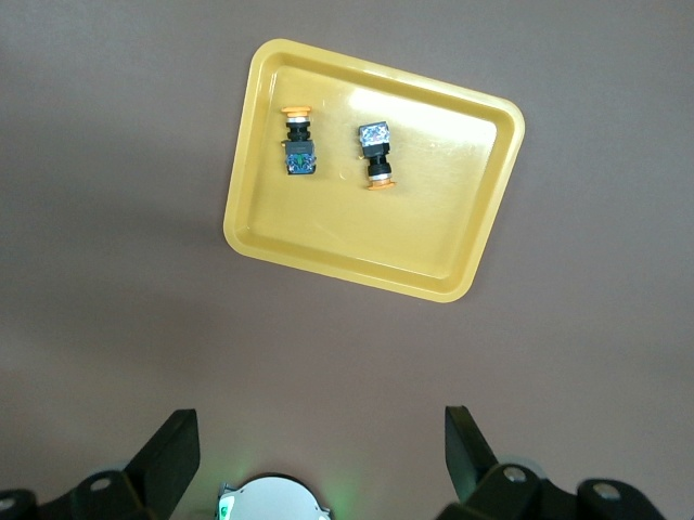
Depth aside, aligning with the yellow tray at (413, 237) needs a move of 4.0 inches right and 1.8 inches up.
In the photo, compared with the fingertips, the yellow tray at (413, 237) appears higher.
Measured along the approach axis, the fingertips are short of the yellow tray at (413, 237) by 16.1 inches.
